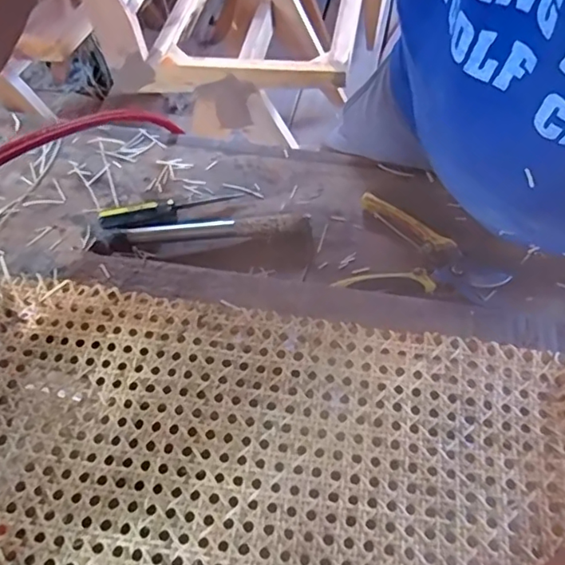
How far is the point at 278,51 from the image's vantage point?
5.540 ft

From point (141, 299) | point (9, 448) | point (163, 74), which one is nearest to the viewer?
point (9, 448)

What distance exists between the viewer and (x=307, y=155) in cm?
70.5

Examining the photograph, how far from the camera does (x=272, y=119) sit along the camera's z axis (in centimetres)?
136.2

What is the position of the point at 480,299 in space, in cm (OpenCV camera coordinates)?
(21.1, 1.8, 57.2)

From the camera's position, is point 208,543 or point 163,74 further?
point 163,74

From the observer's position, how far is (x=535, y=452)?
1.238 feet

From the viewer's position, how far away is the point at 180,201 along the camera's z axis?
660 mm

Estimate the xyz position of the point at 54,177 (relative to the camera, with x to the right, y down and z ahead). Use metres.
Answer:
(-0.286, -0.131, 0.693)

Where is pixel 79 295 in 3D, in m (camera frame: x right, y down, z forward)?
(-0.167, 0.011, 0.452)

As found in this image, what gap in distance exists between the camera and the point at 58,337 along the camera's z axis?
43.9 cm

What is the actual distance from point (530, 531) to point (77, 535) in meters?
0.297

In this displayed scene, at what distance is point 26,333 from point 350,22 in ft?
3.927

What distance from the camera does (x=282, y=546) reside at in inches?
13.71

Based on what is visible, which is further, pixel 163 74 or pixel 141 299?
pixel 163 74

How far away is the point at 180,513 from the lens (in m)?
0.362

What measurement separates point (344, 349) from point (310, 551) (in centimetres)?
14.6

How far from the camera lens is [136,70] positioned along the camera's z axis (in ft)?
4.423

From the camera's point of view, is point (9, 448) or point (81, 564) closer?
point (81, 564)

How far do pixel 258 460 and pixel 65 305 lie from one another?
0.204 metres

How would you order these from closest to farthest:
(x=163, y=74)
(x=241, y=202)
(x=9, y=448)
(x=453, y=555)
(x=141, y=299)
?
1. (x=453, y=555)
2. (x=9, y=448)
3. (x=141, y=299)
4. (x=241, y=202)
5. (x=163, y=74)

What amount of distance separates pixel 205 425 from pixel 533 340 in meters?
0.353

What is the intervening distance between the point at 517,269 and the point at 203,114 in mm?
1072
